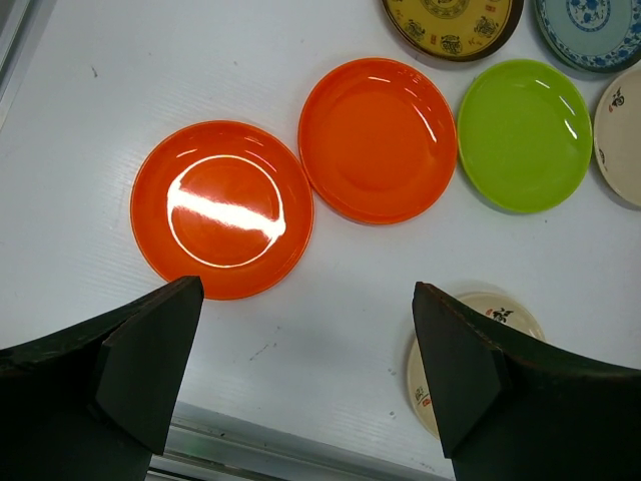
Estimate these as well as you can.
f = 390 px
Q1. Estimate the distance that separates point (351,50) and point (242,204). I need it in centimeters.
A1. 17.7

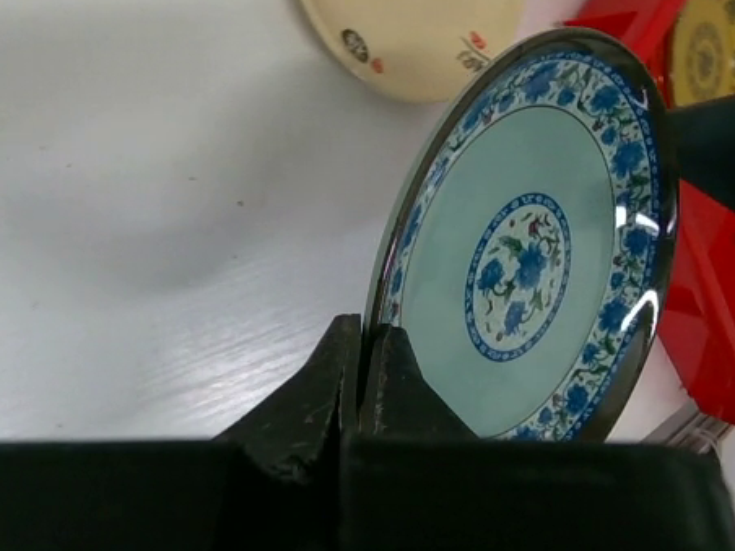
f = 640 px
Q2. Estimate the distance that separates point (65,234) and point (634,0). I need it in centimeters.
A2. 31.2

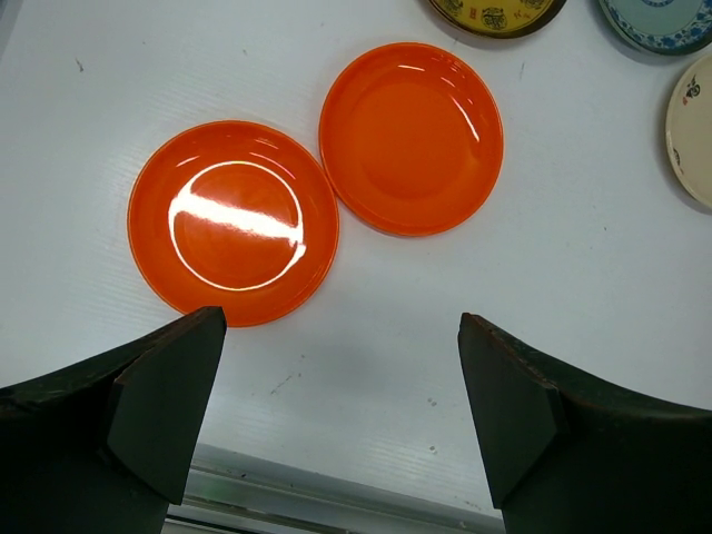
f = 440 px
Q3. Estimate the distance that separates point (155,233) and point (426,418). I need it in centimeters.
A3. 26.2

